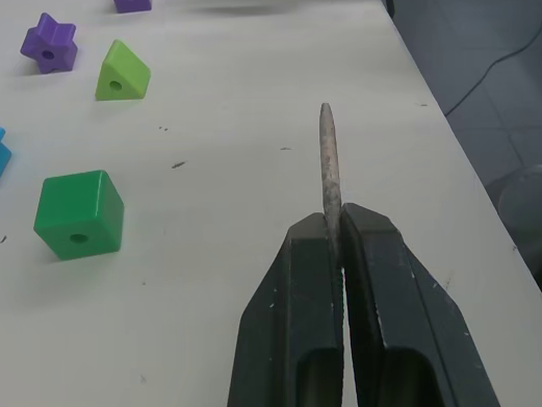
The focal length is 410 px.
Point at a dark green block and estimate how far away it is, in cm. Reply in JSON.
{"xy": [80, 211], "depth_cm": 18.0}
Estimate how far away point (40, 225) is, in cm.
17.6
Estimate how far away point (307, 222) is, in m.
0.089
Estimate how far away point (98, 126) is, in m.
0.261
